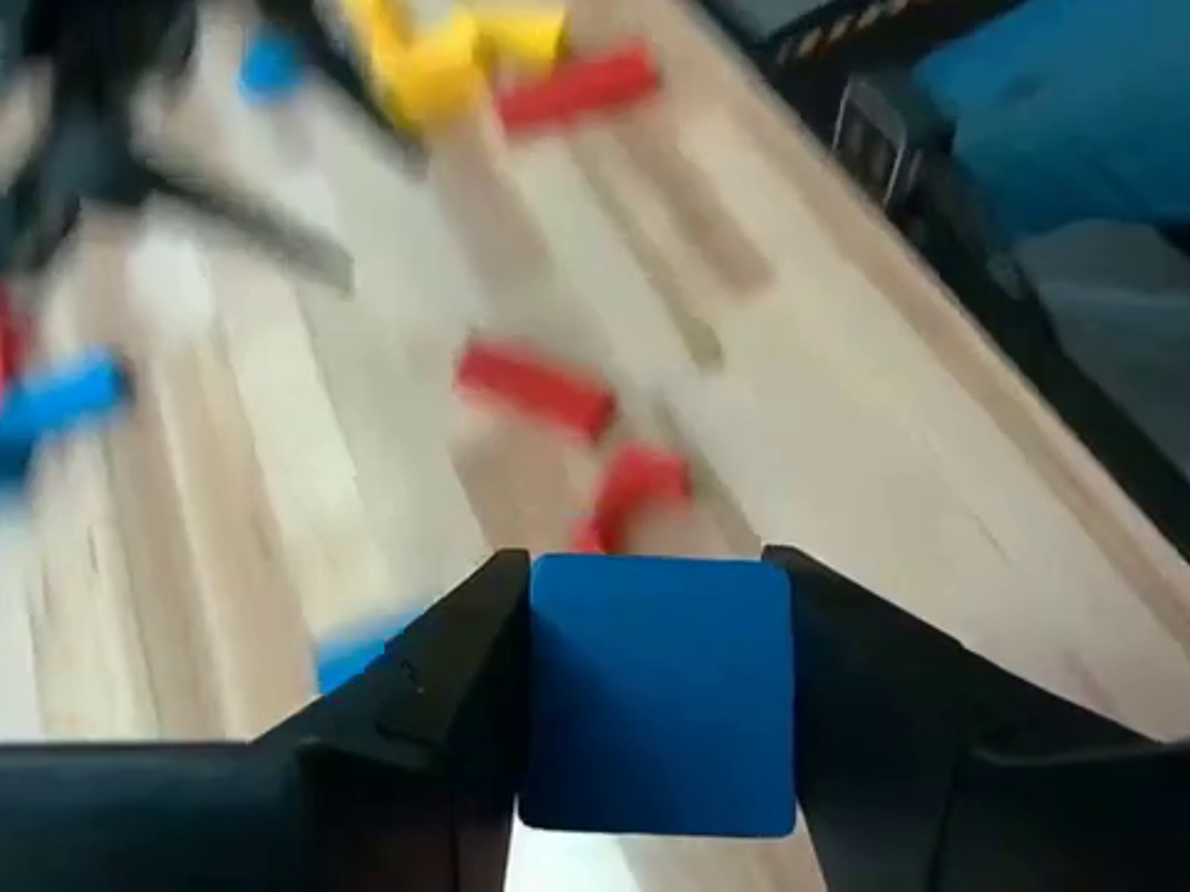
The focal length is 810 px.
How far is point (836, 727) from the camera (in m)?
0.077
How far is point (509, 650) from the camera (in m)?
0.081
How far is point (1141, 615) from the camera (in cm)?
28.7
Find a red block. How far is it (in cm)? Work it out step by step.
Pixel: (603, 83)
Endpoints: (499, 113), (654, 66)
Apparent size = √((654 - 499)² + (113 - 66)²) = 162 px
Real size ≈ 8.7 cm
Depth = focal length · real size / apparent size = 810 · 8.7 / 162 = 43.5 cm
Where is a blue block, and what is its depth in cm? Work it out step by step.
Pixel: (658, 630)
Endpoints: (656, 833), (665, 559)
Apparent size = √((665 - 656)² + (833 - 559)²) = 274 px
Real size ≈ 2.9 cm
Depth = focal length · real size / apparent size = 810 · 2.9 / 274 = 8.6 cm
